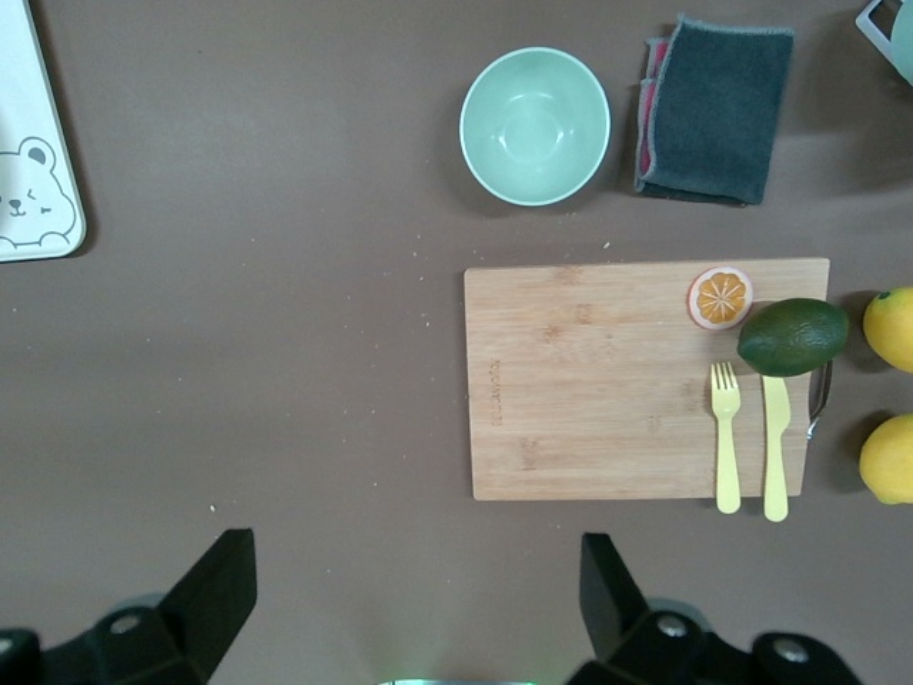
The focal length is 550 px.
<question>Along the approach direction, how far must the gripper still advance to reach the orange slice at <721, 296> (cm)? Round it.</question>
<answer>34 cm.</answer>
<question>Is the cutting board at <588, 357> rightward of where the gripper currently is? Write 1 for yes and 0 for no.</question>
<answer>1</answer>
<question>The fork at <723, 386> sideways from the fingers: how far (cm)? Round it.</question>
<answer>Right 26 cm.</answer>
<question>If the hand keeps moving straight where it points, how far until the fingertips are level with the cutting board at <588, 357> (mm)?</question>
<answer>363 mm.</answer>
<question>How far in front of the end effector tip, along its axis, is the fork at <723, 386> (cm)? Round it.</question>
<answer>35 cm.</answer>
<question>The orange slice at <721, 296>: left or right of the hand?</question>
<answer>Right.</answer>
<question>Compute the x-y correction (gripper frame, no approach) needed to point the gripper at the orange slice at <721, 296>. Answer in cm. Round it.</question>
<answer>Right 25 cm and up 6 cm.</answer>
